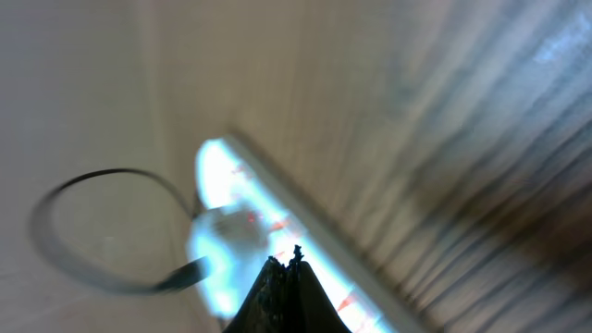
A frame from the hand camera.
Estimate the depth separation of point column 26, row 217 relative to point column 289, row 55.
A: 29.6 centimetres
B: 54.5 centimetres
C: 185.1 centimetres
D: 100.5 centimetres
A: 29.6 centimetres
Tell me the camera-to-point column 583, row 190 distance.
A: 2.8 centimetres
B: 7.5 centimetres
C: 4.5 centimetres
B: 7.5 centimetres
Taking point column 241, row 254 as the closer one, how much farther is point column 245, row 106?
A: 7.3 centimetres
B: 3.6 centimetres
B: 3.6 centimetres
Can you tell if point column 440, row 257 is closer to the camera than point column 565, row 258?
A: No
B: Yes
A: No
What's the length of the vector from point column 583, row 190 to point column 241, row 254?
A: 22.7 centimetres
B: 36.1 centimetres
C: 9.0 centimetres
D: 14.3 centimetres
D: 14.3 centimetres
